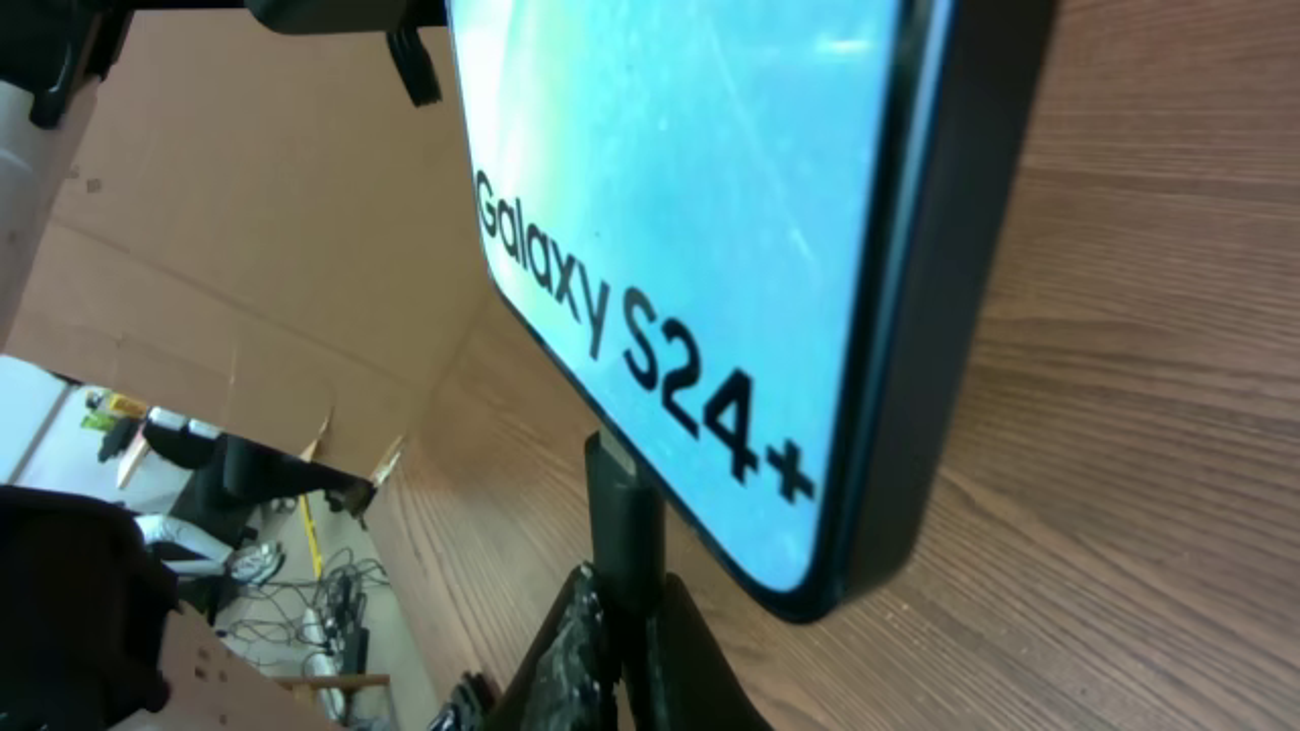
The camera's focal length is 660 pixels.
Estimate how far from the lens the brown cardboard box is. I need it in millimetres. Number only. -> 774
